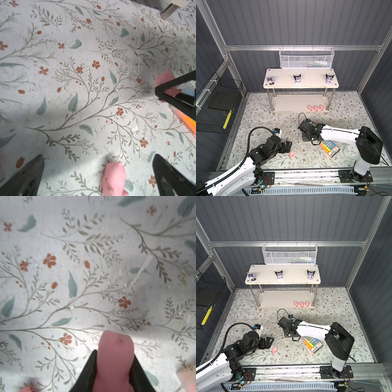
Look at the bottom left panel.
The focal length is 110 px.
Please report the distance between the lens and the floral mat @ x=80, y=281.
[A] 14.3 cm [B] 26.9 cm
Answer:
A
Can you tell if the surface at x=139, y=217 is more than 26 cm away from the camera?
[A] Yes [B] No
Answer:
B
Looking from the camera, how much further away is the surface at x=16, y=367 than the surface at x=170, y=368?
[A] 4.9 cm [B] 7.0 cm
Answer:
A
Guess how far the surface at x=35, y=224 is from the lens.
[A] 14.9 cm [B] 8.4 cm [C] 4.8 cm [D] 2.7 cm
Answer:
A
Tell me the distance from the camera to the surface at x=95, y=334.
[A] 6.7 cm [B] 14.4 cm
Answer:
B
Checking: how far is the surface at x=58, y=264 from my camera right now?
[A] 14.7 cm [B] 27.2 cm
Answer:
A
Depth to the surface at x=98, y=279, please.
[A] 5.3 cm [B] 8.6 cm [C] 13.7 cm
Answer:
C
